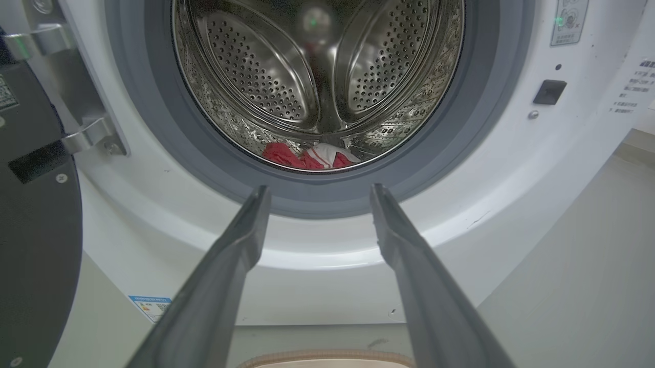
Operator: Hey, which is nearer the camera, pixel [158, 68] or pixel [293, 334]?
Robot: pixel [158, 68]
Operator: Tell me how far into the scene pixel [158, 247] sits, measured from the camera. (Unit: cm) Round it. Write numbers in words.
Robot: thirty-one centimetres
Operator: Depth comparison between pixel [579, 66] and pixel [144, 236]: which is farther?
Robot: pixel [144, 236]
Operator: How far into the scene is pixel [559, 196], counting from the camera? (Unit: cm) Round it. Write numbers in words.
Robot: twenty-eight centimetres
Operator: How far from pixel [157, 175] is pixel [293, 334]? (Unit: cm) Round it. Write numbers in words.
Robot: thirty-nine centimetres
